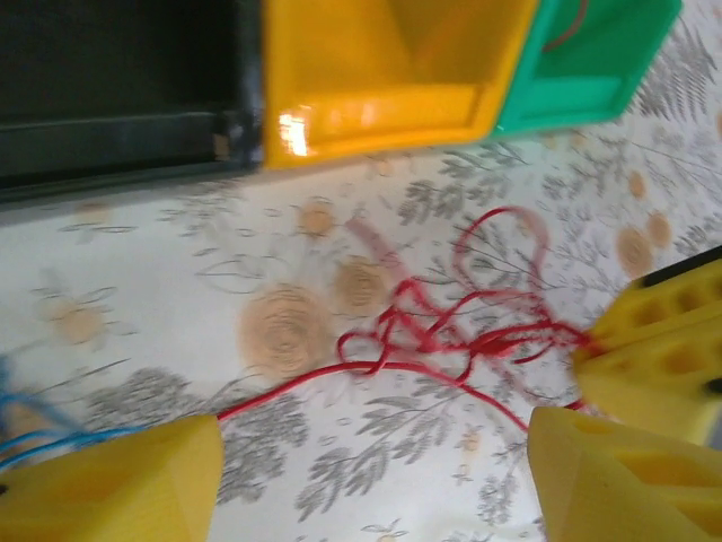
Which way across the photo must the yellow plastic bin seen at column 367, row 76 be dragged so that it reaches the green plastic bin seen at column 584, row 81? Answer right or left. Right.
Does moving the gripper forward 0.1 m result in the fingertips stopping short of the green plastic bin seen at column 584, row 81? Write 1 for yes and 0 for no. 1
